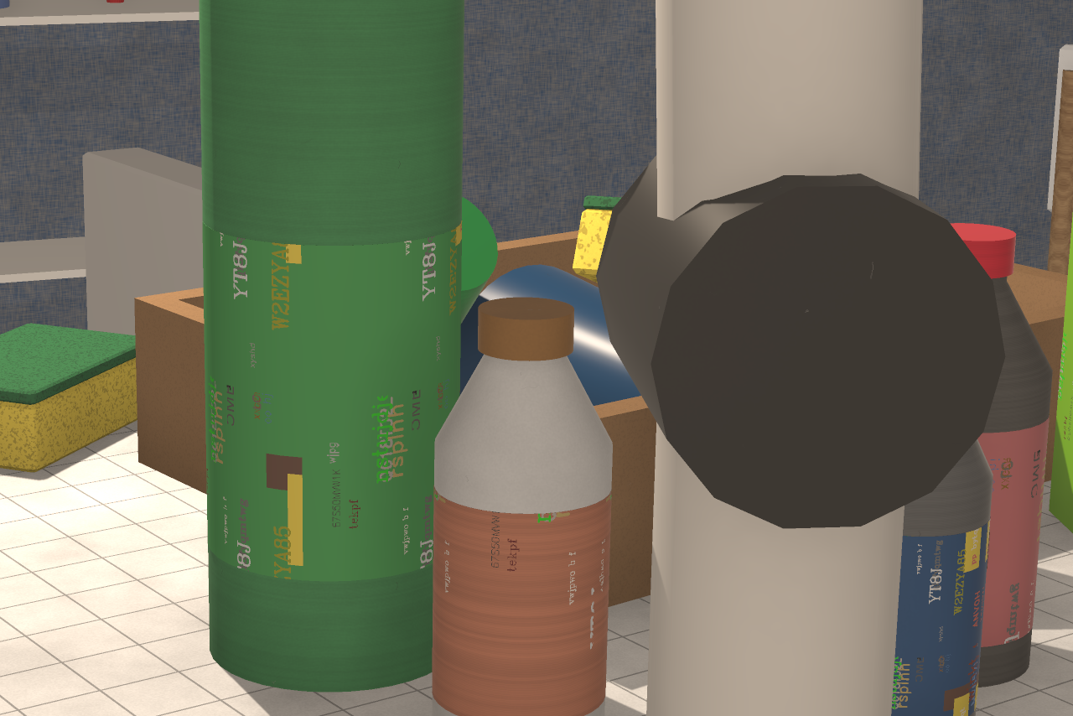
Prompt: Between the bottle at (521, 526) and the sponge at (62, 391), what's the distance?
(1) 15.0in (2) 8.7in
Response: 1

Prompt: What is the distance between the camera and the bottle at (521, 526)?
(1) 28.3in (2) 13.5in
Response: 1

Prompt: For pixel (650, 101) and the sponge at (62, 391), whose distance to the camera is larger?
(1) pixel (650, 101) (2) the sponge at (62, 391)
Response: 1

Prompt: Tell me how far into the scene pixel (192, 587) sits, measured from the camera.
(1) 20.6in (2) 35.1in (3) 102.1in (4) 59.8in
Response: 2

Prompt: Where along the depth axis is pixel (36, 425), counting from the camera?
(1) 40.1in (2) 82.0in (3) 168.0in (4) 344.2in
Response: 1

